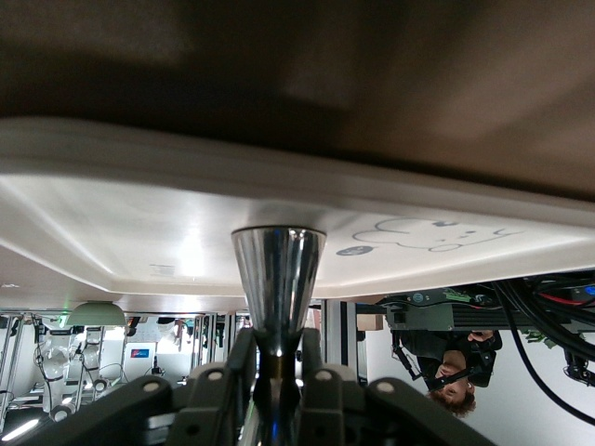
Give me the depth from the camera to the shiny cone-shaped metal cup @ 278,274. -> The camera is 13.4 cm from the shiny cone-shaped metal cup @ 278,274.
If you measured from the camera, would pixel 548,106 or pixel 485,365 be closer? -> Pixel 548,106 is closer to the camera.
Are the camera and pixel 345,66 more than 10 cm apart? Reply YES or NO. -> NO
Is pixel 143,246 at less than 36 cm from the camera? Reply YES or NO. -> YES
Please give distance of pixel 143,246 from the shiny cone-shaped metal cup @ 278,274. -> Somewhere around 7.4 cm.
